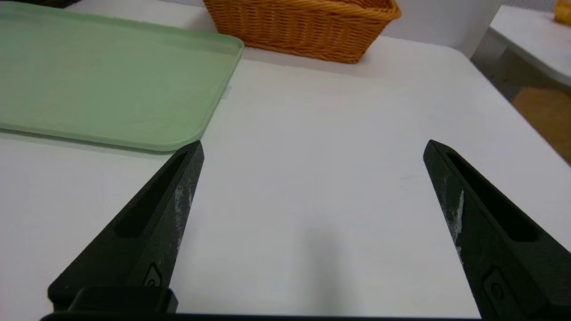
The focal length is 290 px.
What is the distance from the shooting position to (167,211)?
0.274ft

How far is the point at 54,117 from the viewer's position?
270 mm

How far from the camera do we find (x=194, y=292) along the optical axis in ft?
0.574

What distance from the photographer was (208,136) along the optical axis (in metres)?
0.282

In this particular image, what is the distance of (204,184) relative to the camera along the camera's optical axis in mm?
237

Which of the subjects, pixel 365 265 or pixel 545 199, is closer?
pixel 365 265

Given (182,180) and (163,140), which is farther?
(163,140)

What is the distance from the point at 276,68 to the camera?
406mm

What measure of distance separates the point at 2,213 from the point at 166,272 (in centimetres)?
19.6

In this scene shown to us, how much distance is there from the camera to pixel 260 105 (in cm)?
33.2

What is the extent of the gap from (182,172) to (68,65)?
0.347 metres

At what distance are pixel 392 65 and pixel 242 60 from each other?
244 mm

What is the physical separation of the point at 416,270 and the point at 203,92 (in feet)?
0.908

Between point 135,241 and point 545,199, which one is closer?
point 135,241

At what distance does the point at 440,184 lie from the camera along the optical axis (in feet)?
0.356

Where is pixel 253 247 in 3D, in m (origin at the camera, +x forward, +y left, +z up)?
(0.202, 0.024, -0.059)

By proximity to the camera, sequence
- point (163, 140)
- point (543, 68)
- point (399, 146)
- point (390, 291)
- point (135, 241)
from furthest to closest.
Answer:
point (543, 68) → point (399, 146) → point (163, 140) → point (390, 291) → point (135, 241)

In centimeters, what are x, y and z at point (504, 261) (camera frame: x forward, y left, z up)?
(7.1, -5.4, -2.5)

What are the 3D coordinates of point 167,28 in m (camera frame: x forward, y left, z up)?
(0.433, 0.181, 0.202)

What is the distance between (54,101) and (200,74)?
0.154 meters

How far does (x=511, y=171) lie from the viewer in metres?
0.300

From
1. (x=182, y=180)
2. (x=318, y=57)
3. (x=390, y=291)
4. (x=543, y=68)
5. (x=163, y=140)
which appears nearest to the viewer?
(x=182, y=180)

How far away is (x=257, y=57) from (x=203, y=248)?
314mm
